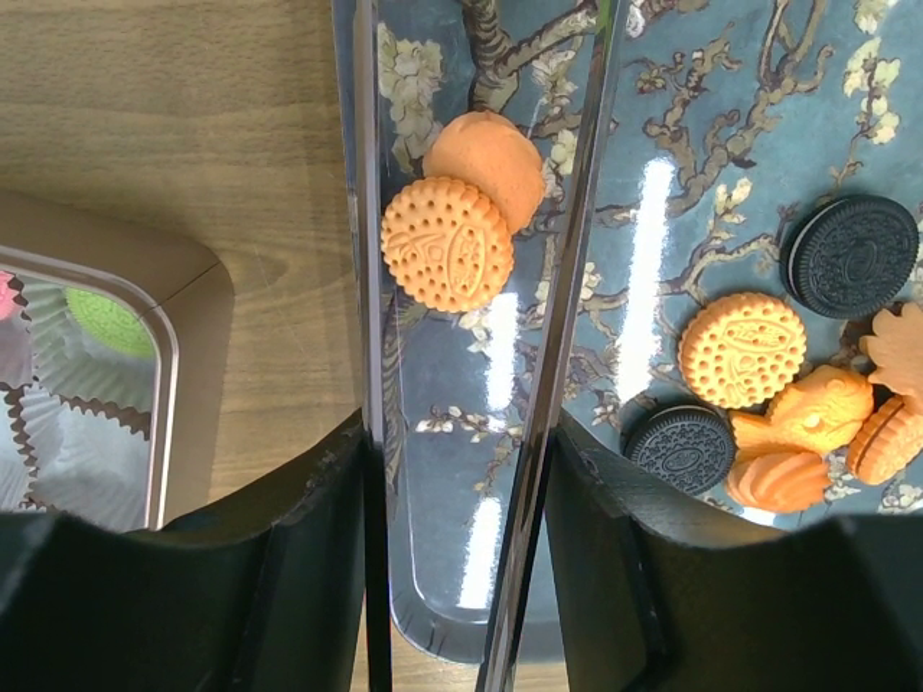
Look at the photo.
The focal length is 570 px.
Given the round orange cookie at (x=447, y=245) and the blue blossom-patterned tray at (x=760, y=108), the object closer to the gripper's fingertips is the round orange cookie.
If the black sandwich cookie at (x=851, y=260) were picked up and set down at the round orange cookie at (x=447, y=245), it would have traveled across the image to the left.
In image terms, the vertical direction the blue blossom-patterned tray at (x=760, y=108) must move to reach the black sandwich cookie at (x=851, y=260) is down.
